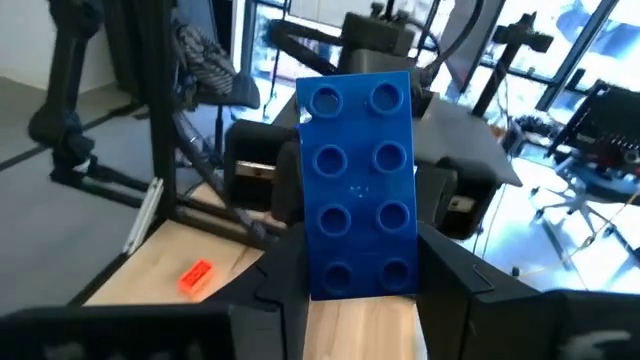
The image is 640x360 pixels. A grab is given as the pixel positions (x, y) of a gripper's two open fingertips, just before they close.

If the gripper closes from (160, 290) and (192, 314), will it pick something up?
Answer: No

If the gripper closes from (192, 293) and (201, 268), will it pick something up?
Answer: No

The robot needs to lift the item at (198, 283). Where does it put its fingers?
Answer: [[174, 290], [217, 270]]

